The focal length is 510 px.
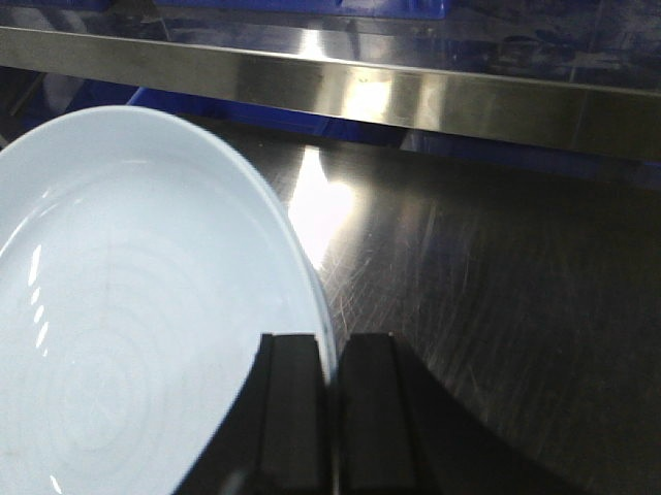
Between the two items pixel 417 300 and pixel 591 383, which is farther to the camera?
pixel 417 300

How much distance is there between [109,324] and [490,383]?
0.241m

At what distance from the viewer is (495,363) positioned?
34.2 centimetres

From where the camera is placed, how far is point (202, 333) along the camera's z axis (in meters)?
0.182

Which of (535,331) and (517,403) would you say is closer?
(517,403)

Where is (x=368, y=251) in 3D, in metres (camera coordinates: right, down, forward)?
(0.032, 0.018, 0.419)

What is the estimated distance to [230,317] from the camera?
16.8cm

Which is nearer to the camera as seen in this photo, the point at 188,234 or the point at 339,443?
the point at 339,443

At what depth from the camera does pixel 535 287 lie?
14.51 inches

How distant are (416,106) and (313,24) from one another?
0.125m

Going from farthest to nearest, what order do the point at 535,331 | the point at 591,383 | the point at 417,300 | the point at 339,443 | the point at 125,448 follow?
the point at 417,300
the point at 535,331
the point at 591,383
the point at 125,448
the point at 339,443

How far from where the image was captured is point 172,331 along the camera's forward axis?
19.1 cm

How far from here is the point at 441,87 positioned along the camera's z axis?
371 mm

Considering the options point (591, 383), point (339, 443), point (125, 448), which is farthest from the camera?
point (591, 383)

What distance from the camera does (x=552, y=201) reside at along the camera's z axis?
0.408 meters

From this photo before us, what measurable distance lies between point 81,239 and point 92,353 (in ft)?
0.143

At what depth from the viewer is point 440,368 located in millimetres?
348

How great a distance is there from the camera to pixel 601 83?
0.327 meters

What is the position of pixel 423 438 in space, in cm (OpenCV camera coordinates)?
(1.4, 3.0, 7.4)

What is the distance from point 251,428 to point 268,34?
41.4 cm

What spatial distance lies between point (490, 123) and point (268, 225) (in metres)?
0.282

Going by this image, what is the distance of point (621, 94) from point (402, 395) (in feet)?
1.008

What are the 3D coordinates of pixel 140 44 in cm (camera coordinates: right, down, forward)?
(-17.1, -16.7, 47.1)
